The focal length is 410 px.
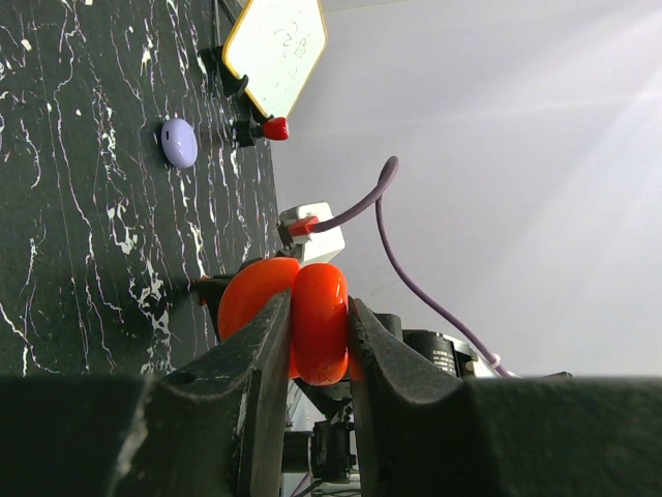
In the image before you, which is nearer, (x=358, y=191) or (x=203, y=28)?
(x=203, y=28)

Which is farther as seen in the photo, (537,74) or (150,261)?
(537,74)

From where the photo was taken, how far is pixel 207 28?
0.544 metres

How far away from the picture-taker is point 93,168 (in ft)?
0.965

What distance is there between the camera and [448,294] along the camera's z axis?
33.69 inches

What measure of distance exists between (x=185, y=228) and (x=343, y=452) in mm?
395

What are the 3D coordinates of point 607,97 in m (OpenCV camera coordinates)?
(0.547, -0.296, 0.771)

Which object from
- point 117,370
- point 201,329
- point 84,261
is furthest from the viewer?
point 201,329

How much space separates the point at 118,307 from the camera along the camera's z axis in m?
0.308

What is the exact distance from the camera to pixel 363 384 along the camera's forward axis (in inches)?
3.48

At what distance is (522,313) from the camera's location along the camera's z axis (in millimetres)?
839

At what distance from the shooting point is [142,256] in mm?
346

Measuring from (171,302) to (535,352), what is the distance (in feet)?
2.517

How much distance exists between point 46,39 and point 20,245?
0.139 m

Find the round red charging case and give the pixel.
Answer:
(260, 295)

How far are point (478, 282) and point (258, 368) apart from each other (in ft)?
2.738

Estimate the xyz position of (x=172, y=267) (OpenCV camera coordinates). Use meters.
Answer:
(-0.148, 0.016, 0.395)

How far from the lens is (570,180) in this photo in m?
0.795
